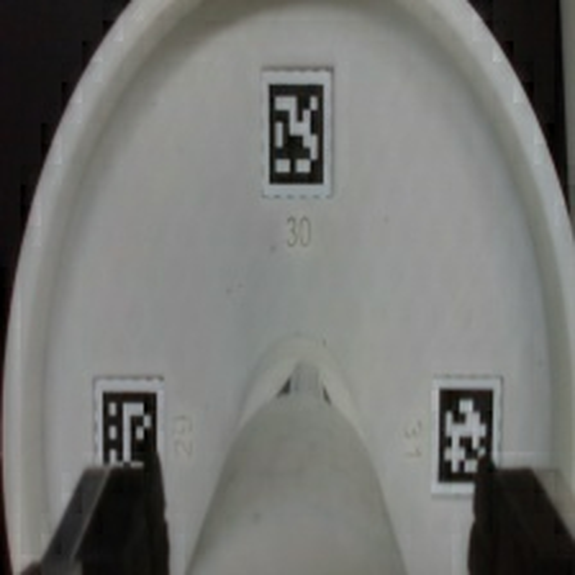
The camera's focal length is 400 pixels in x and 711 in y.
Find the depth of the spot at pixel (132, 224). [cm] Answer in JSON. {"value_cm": 14.8}
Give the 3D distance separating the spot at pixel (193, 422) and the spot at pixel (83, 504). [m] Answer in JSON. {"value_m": 0.079}
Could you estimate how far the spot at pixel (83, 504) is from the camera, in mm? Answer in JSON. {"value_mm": 73}
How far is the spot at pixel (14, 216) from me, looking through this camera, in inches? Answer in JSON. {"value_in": 5.9}
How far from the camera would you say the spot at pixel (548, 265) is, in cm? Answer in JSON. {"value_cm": 14.4}
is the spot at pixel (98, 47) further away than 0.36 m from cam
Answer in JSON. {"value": false}
